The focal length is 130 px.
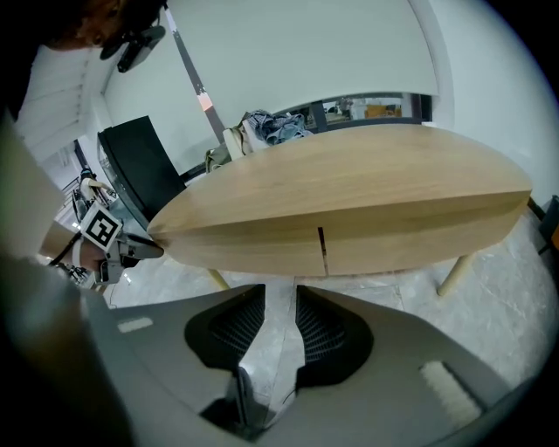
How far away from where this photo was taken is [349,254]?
0.130m

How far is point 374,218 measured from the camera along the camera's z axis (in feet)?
0.273

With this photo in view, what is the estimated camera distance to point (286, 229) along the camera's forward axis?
0.360 feet

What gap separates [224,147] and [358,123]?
1.022 m

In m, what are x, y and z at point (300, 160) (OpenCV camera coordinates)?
(0.030, -0.099, 0.202)

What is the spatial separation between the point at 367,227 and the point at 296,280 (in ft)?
1.485

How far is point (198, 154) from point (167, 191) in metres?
0.554

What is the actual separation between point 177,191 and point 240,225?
1.037 meters

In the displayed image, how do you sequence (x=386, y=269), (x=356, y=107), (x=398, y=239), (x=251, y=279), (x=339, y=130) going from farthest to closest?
(x=356, y=107), (x=251, y=279), (x=339, y=130), (x=386, y=269), (x=398, y=239)

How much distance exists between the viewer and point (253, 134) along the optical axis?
663 millimetres

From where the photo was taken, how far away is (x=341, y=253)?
0.428 ft

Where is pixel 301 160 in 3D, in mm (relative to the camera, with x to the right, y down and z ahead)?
(31, -98, 200)

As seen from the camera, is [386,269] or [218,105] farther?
[218,105]

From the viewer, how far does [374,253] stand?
0.123m

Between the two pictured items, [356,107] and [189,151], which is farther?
[189,151]

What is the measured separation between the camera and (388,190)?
0.082 meters

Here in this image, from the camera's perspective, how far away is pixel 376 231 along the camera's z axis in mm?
101
